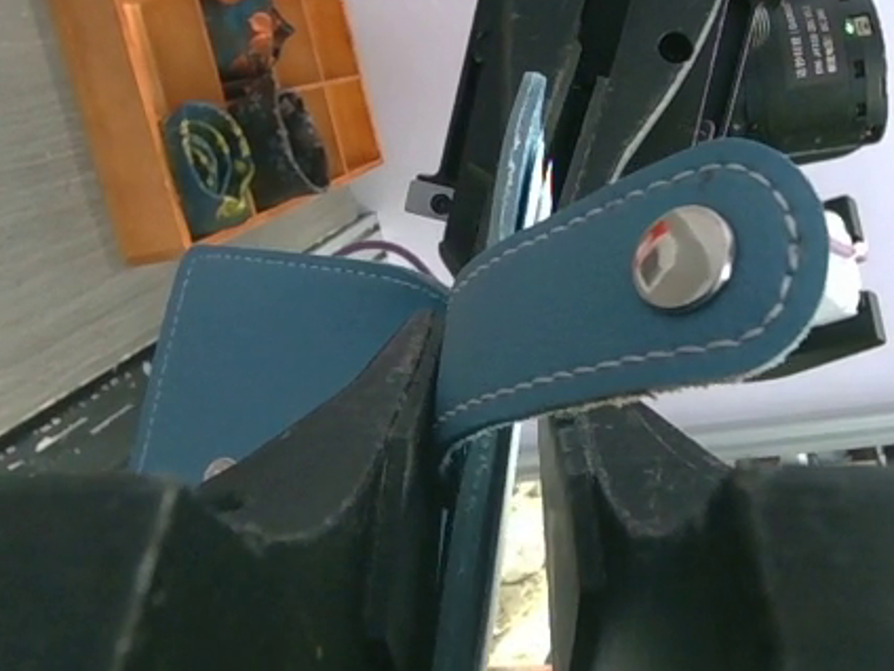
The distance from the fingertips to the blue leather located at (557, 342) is 5.4 cm.
